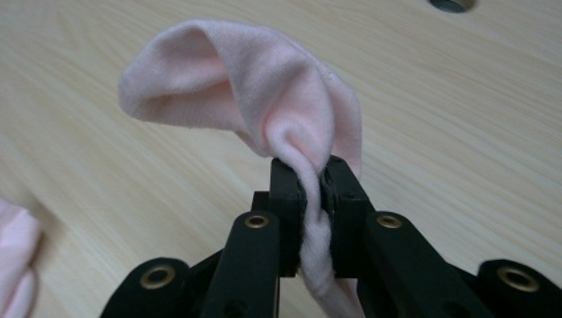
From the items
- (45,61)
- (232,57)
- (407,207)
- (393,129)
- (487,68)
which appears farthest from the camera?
(45,61)

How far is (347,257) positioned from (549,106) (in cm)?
25.3

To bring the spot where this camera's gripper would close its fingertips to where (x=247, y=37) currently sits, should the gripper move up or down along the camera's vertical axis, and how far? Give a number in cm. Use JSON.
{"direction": "up", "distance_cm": 4.0}

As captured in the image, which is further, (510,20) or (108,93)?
(510,20)

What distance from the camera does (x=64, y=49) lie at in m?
0.275

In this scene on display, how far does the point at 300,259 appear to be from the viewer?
8.2 centimetres

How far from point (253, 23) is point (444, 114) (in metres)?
0.192

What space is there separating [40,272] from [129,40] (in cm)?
21.0

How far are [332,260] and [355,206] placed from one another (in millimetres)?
17

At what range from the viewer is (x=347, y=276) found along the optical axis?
3.08 inches

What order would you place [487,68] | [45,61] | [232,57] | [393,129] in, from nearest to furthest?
[232,57]
[393,129]
[487,68]
[45,61]

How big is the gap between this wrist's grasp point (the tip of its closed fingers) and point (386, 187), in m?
0.110

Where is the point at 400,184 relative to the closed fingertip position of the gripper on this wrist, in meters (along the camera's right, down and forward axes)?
(0.075, 0.012, 0.089)

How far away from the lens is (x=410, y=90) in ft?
0.780

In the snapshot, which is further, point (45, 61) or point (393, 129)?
point (45, 61)

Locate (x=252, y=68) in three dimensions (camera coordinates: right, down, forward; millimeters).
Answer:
(-8, -25, 80)

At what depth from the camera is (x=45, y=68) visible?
0.264 meters

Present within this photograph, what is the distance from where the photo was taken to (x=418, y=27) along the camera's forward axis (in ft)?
0.893

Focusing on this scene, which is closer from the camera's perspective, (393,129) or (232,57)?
(232,57)

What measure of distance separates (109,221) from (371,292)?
18.8 cm

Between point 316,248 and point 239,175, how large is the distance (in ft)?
0.444

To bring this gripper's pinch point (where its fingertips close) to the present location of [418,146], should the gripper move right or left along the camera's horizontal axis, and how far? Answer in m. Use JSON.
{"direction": "right", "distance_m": 0.094}

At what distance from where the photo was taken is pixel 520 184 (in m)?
0.198

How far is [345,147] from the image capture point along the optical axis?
10.3 centimetres

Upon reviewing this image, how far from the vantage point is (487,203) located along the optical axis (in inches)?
7.59

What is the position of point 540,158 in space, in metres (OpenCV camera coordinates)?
(0.187, 0.000, 0.206)

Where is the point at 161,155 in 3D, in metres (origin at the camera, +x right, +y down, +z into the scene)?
(-0.090, -0.002, 0.217)
